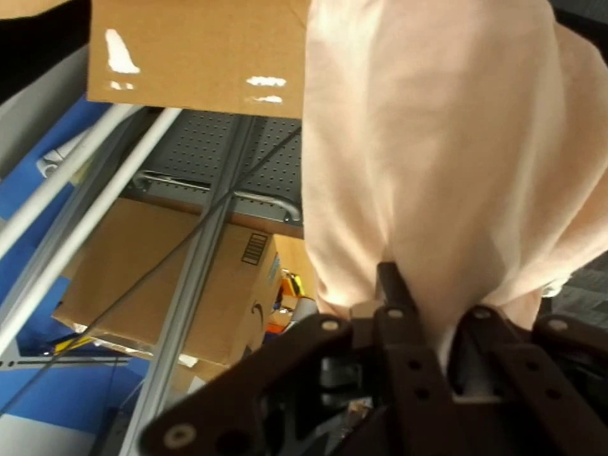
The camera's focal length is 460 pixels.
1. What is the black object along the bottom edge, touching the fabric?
A robotic gripper
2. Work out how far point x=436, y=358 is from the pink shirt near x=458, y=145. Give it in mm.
70
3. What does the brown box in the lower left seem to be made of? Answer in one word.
Cardboard
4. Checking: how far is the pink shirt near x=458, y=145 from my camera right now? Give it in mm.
140
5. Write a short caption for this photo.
Gripper holding a pale pink cloth
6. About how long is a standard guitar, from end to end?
About one meter
